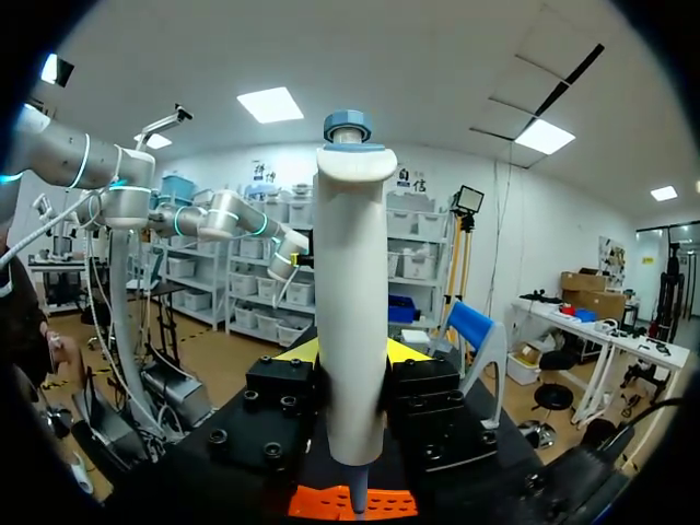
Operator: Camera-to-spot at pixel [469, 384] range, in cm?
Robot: Maybe 36cm.
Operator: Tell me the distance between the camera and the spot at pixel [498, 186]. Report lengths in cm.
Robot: Depth: 256cm.
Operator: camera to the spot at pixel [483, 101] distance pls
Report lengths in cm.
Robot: It's 151cm away.
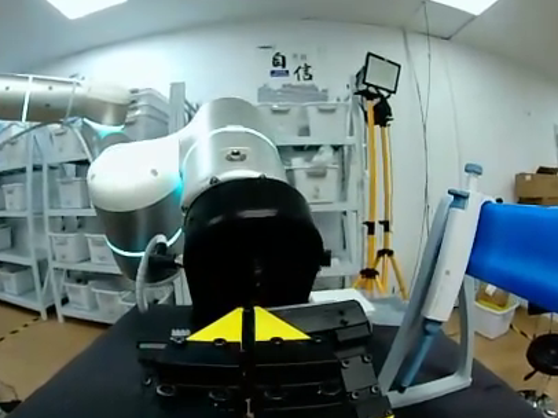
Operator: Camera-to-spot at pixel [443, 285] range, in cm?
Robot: Maybe 22cm.
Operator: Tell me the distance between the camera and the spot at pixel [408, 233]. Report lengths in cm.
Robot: Depth: 239cm.
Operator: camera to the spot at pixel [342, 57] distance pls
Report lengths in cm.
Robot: It's 230cm away.
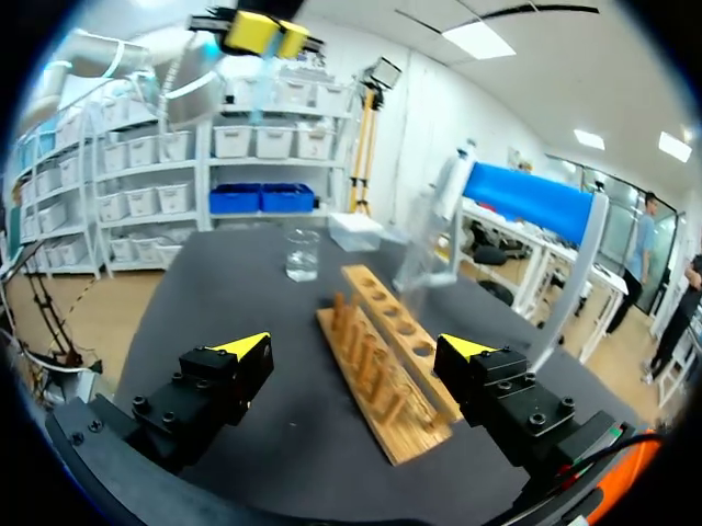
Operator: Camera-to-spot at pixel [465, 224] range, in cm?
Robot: Maybe 313cm.
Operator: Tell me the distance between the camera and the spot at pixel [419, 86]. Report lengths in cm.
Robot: Depth: 221cm.
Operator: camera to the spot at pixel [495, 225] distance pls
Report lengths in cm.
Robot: It's 163cm away.
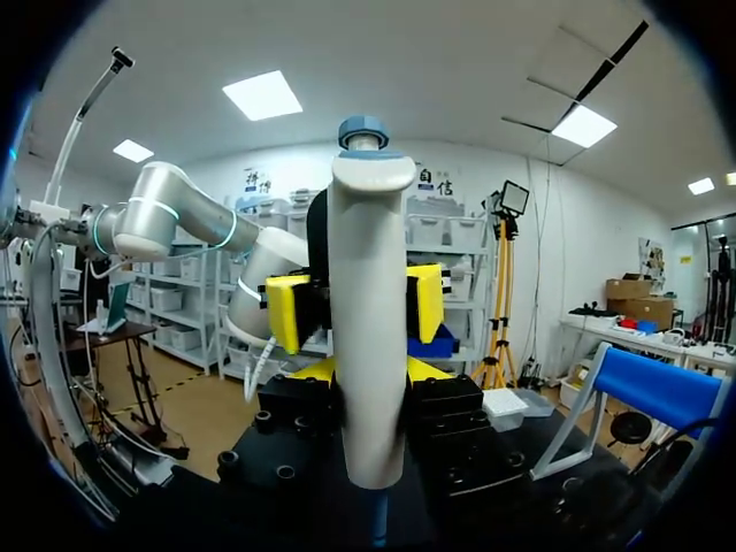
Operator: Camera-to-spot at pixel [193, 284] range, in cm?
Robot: Maybe 191cm.
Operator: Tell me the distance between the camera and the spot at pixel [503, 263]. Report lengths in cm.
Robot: Depth: 157cm.
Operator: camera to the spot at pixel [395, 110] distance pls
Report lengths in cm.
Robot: It's 190cm away.
